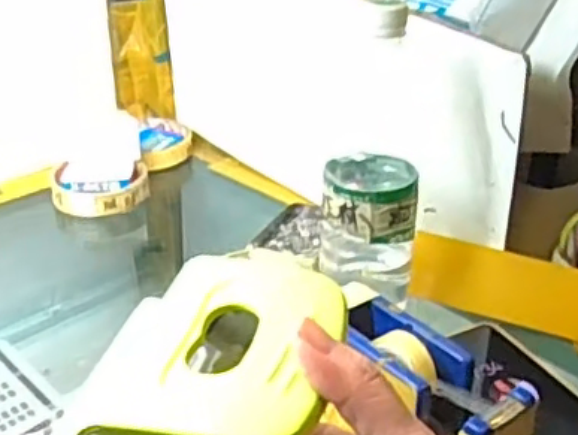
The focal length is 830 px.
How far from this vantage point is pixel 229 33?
79.4 cm

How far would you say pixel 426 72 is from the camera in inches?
23.63

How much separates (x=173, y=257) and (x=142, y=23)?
0.890ft

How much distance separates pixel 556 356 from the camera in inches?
23.15

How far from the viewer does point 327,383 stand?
26.9cm

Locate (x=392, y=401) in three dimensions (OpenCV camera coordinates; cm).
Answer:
(3.4, 6.1, 27.2)

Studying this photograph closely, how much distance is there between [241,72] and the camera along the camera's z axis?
2.649 ft

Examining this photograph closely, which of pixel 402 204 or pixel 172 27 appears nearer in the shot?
pixel 402 204

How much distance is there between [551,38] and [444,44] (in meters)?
0.076

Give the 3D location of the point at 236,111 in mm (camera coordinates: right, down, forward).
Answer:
(-51, -106, 839)

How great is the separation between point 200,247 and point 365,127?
339 mm

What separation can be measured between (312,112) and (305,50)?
2.38 inches

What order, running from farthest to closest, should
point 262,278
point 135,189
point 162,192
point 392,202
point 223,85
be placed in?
point 162,192 > point 223,85 > point 135,189 > point 392,202 > point 262,278

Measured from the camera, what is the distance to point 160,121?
2.944ft

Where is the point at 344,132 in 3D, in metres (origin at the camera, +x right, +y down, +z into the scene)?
(0.048, -0.074, 0.725)

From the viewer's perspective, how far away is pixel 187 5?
821 mm

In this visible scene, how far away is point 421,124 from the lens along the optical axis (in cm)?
63.1

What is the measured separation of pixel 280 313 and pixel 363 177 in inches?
11.76

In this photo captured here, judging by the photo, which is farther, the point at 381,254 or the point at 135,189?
the point at 135,189

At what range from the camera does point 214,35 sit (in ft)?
2.664

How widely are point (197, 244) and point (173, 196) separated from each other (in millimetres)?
62

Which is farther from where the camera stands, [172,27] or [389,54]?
[172,27]

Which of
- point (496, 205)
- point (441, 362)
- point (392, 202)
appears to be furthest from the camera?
point (496, 205)
